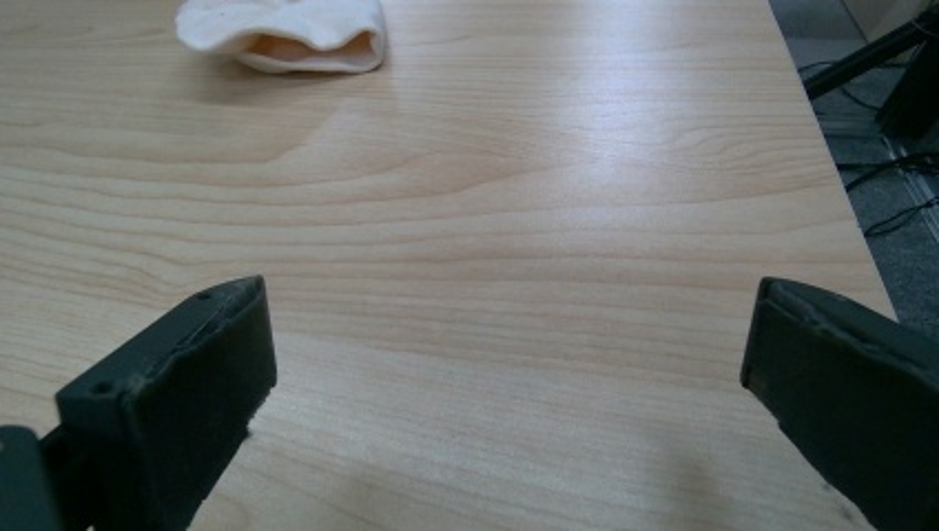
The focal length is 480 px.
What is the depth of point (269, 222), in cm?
16.8
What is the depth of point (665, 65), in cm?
21.5
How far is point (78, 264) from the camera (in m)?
0.162
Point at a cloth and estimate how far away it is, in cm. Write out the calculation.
Location: (284, 36)
Endpoints: (178, 36), (384, 36)
Span in pixels = 384 - 178 = 206 px
True span ~ 9.2 cm
Depth = focal length * true span / span in pixels = 480 * 9.2 / 206 = 21.4 cm
